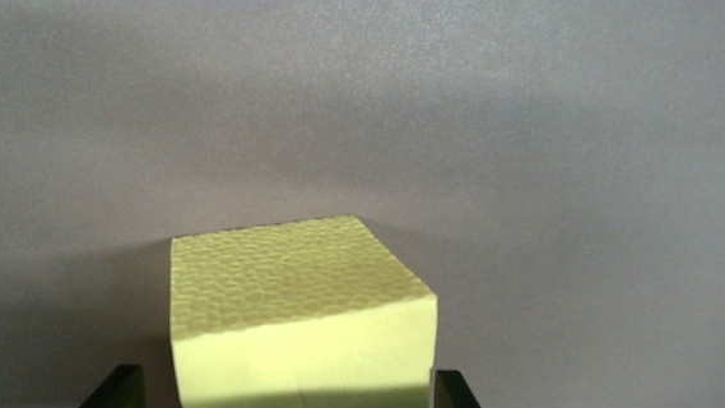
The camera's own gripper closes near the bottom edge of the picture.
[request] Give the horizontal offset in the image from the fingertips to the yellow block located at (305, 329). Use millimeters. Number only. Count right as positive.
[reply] 7
